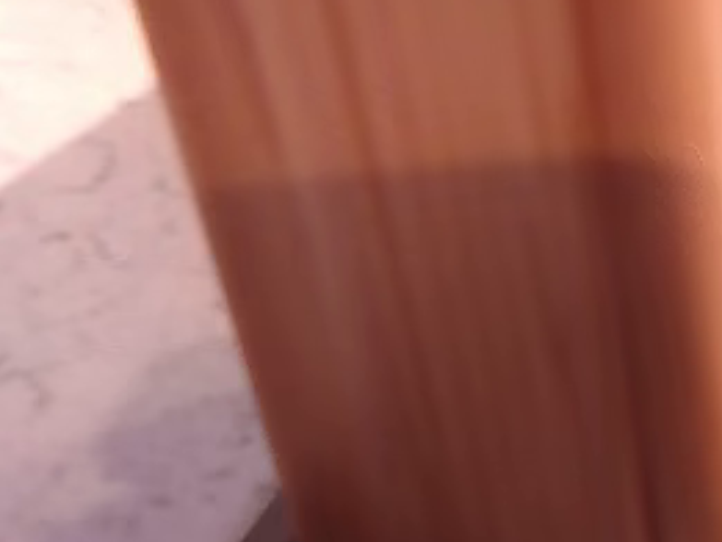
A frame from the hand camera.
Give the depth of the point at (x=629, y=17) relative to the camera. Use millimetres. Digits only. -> 65
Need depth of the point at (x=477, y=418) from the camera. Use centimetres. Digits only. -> 8.1
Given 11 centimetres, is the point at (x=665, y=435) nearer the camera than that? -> Yep.
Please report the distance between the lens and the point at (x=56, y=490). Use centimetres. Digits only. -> 24.8
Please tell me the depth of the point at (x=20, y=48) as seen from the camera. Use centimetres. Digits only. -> 38.6
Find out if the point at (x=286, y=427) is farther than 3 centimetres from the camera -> Yep.
